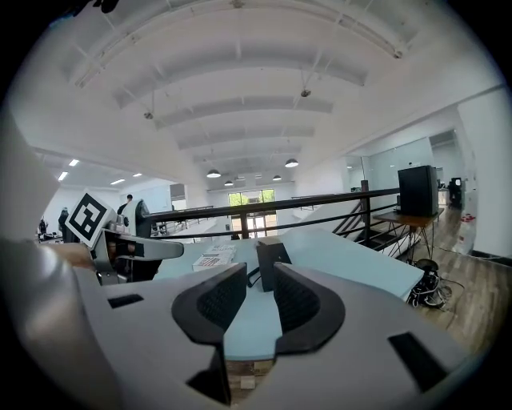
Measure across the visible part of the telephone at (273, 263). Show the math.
Real size ≈ 12.1 cm
Endpoints: (258, 266), (290, 260)
Size in pixels = √((290 − 258)² + (266 − 260)²) = 33 px
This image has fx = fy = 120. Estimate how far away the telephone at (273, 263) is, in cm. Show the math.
Depth = focal length × real size ÷ size in pixels = 120 × 12.1 ÷ 33 = 44.0 cm
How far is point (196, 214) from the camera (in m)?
1.01
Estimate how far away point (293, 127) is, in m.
3.90
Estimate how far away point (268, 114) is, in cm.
330.1
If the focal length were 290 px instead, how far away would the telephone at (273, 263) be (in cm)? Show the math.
Depth = focal length × real size ÷ size in pixels = 290 × 12.1 ÷ 33 = 106.3 cm
